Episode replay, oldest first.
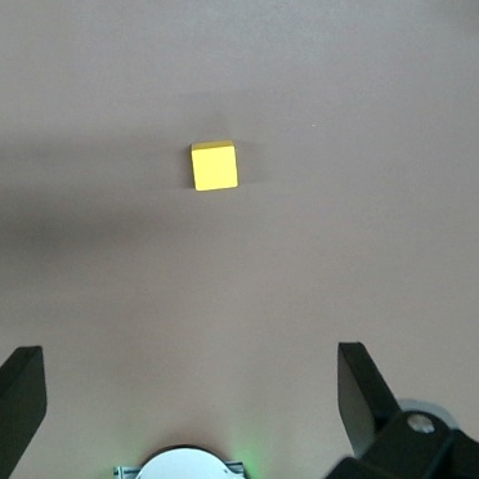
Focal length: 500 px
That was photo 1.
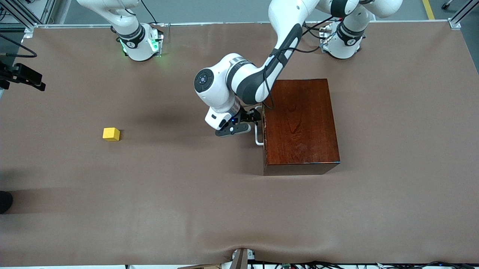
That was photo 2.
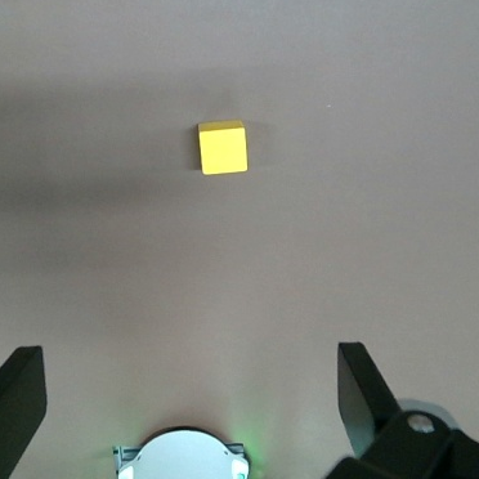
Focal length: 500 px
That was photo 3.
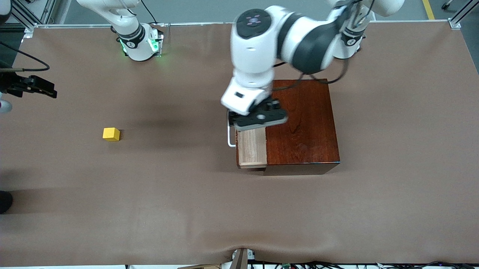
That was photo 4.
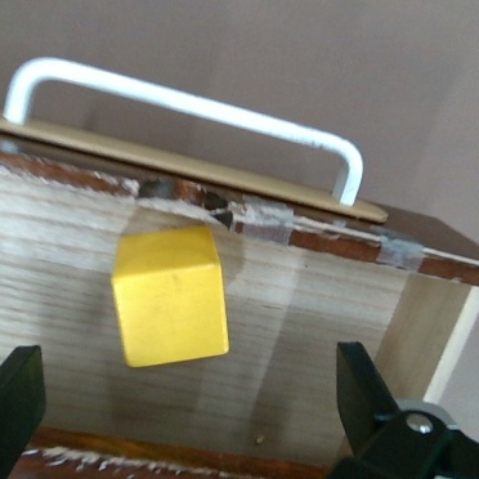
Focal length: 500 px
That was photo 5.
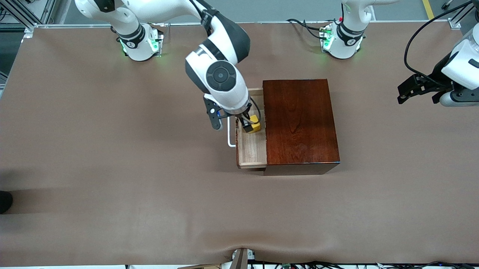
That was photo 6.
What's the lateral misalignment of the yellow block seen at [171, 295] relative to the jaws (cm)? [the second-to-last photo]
1.2 cm left.
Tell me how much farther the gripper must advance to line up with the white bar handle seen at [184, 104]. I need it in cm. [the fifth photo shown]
6.4 cm.
